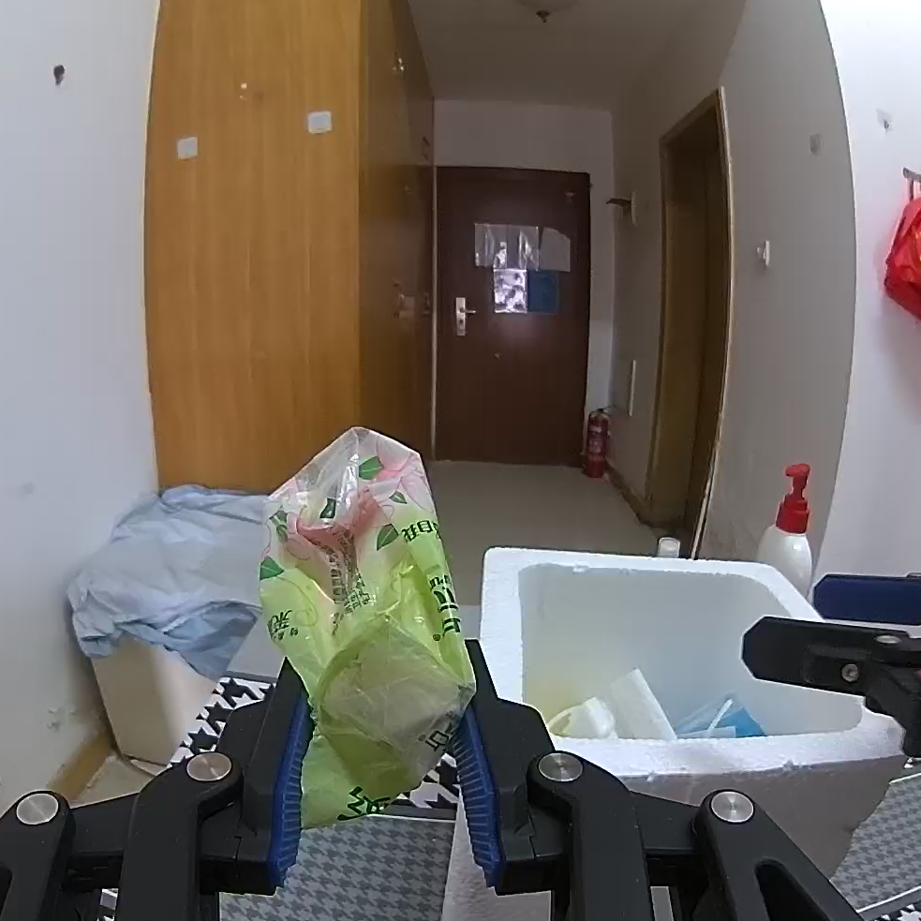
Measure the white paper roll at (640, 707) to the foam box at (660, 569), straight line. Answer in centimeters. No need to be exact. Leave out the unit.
8
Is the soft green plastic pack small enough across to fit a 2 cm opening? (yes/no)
no
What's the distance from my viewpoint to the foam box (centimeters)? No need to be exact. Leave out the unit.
29
